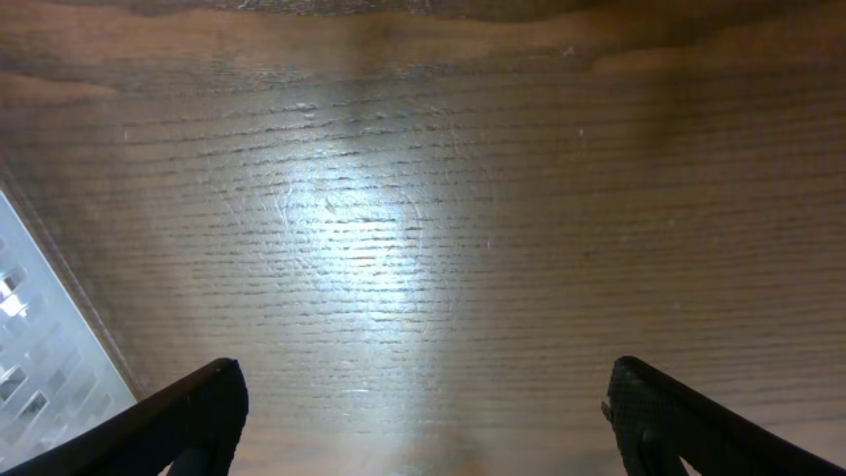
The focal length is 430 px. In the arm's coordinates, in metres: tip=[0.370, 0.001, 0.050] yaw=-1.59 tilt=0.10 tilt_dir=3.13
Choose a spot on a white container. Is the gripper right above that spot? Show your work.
White container: pixel (38, 357)
Going straight down, the gripper lands at: (419, 244)
Gap right in the picture ≈ -0.135 m
Gap up in the picture ≈ -0.036 m
Picture right, in the arm's axes = (cos(yaw), sin(yaw)) = (cos(-1.59), sin(-1.59)) = (-0.019, -1.000)
Picture up, in the arm's axes = (-sin(yaw), cos(yaw)) = (1.000, -0.019)
Move = gap right × picture right + gap up × picture up = -0.135 × (-0.019, -1.000) + (-0.036) × (1.000, -0.019) = (-0.033, 0.136) m
Target = tip + move = (0.370, 0.001) + (-0.033, 0.136) = (0.337, 0.137) m
Distance to move = √((-0.033)² + 0.136²) = 0.140 m
Lined up (within 0.02 m)? 0.140 ≥ 0.02, so no
